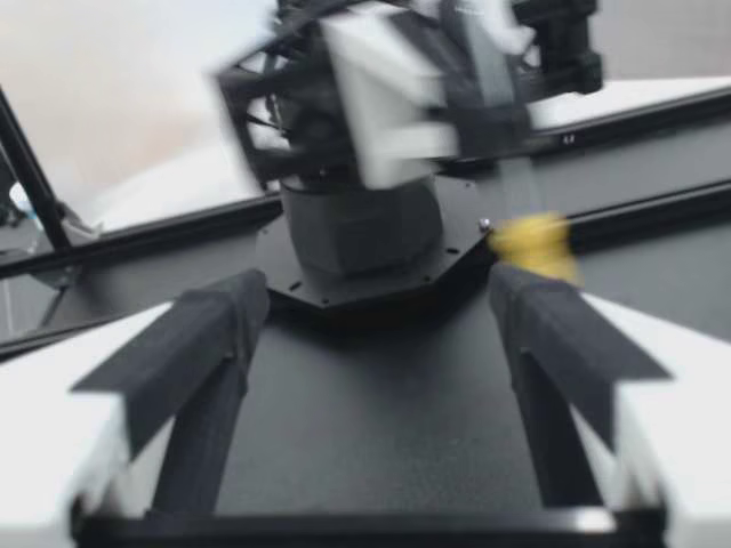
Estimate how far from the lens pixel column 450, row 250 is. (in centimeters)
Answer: around 58.8 cm
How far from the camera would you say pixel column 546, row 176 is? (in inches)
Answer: around 28.0 in
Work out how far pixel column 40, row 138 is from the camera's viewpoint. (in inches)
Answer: around 28.8 in
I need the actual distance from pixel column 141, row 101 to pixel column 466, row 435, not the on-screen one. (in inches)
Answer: around 19.7 in
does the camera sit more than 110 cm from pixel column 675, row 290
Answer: no
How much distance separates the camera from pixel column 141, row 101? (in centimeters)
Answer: around 73.9 cm
